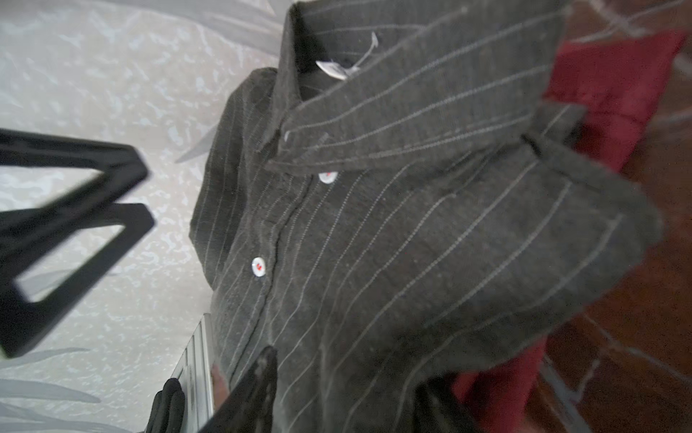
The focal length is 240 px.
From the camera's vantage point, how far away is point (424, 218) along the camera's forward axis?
0.258 feet

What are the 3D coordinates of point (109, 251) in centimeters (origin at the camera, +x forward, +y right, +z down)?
(13.1, -12.3, 1.7)

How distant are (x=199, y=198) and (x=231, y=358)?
5.14 inches

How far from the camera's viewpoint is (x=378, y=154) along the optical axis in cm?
9.5

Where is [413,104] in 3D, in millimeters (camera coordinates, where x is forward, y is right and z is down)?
(82, 26, -36)

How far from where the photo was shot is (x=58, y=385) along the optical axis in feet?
1.118

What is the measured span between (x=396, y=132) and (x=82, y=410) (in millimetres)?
595

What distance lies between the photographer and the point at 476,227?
0.068 m

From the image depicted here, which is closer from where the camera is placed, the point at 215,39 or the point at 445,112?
the point at 445,112

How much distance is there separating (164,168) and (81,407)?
1.304 ft

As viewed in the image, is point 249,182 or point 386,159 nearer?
point 386,159

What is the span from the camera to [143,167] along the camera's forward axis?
10.4 centimetres

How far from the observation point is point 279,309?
4.87 inches

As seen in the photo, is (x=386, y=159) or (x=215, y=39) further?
(x=215, y=39)

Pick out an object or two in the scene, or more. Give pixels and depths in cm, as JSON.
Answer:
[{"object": "maroon shirt", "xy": [613, 82], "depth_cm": 8.0}]

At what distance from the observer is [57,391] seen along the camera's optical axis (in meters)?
0.343

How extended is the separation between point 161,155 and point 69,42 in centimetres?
10.1

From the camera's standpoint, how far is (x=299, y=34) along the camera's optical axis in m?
0.161
